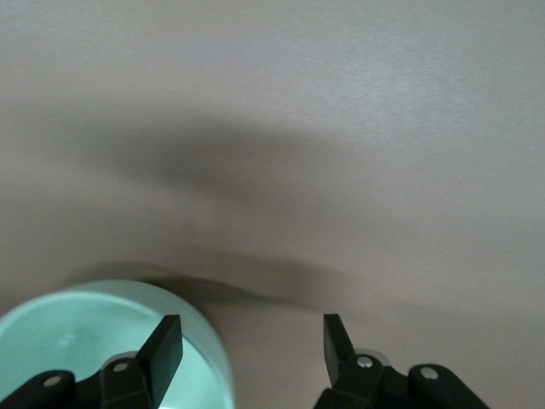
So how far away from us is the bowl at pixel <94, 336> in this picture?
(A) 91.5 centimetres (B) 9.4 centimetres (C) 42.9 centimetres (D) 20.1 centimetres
D
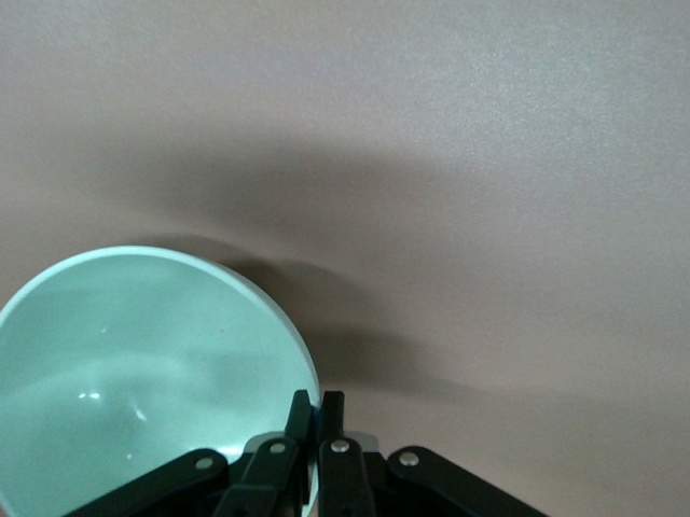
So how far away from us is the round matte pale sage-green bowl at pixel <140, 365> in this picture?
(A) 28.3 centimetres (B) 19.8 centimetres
B
